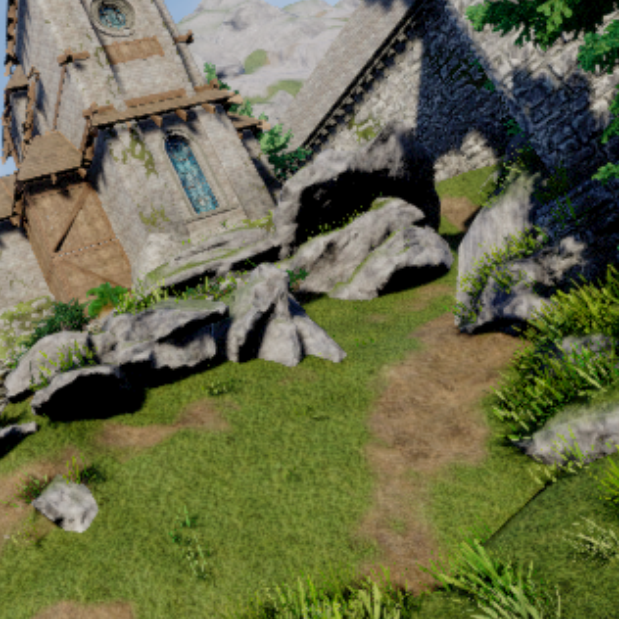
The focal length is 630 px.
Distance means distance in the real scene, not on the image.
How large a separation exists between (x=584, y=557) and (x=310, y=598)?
3.64 metres

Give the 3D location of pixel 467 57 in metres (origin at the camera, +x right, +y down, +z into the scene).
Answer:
(6.91, -11.55, 30.40)

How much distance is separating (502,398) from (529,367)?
83 centimetres

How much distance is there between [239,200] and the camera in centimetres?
2639

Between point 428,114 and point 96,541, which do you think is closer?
point 96,541

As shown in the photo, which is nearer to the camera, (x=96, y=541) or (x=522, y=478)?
(x=96, y=541)

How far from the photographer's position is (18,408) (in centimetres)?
1317

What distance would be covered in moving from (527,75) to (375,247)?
8.57 metres

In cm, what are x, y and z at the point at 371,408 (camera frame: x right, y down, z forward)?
(117, 204, 1353)

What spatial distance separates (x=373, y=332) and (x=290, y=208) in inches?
280

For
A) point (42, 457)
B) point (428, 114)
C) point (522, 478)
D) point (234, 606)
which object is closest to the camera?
point (234, 606)

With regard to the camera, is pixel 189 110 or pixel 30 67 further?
pixel 30 67

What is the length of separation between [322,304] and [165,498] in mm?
10213

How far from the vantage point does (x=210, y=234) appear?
82.1 feet

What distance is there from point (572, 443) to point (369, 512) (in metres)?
3.23

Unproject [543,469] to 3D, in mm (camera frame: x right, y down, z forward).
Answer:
(3550, 2501, 10841)

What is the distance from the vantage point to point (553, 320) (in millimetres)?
12598

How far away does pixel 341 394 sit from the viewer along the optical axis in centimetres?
1430

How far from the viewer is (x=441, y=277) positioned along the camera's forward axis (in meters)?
21.8

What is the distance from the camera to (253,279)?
16.9 m

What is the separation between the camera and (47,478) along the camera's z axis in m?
11.4

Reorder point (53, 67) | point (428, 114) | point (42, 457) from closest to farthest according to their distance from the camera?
point (42, 457) → point (53, 67) → point (428, 114)

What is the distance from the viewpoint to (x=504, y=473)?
36.1 feet
